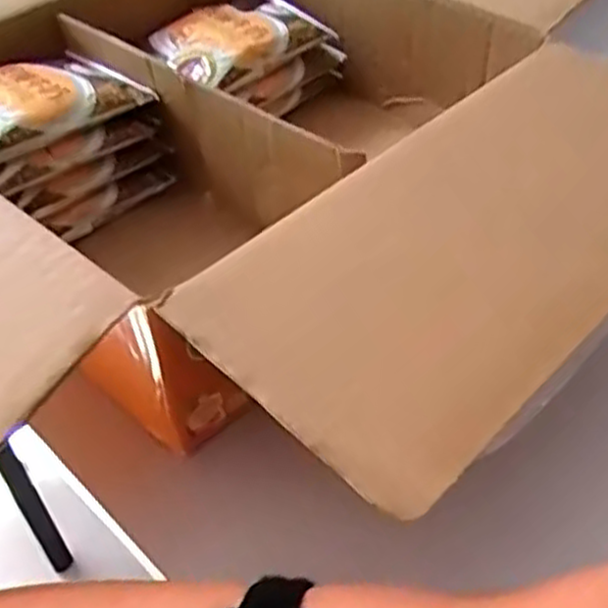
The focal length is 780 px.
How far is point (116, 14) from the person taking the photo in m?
0.54

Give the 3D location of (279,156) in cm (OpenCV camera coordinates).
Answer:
(-1.3, -8.2, 43.8)

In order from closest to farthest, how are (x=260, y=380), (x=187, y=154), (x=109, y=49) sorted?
(x=260, y=380)
(x=187, y=154)
(x=109, y=49)

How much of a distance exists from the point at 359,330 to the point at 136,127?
24.9 cm

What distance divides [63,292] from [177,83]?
0.17 m

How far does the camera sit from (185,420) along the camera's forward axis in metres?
0.38

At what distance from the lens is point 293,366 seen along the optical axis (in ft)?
0.97

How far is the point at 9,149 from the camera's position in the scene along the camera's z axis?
1.427 feet

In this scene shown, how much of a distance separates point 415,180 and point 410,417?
10.6cm

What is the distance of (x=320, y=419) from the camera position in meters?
0.29

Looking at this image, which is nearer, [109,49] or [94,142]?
[94,142]

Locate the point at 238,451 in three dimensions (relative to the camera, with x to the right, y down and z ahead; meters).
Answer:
(-0.033, 0.074, 0.397)

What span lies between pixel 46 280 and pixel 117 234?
193 mm

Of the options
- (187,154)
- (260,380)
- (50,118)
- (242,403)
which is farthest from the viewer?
(187,154)

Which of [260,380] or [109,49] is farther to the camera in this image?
[109,49]

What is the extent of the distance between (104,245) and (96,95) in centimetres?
10.5

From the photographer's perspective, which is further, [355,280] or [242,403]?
[242,403]

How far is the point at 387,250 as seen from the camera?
321 millimetres

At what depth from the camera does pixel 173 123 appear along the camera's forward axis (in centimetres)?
49.3

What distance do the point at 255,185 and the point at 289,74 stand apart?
5.31 inches

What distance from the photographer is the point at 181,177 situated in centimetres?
52.9

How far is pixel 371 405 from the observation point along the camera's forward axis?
0.29 meters

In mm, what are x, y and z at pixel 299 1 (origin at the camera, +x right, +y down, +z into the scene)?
(-3, -232, 599)
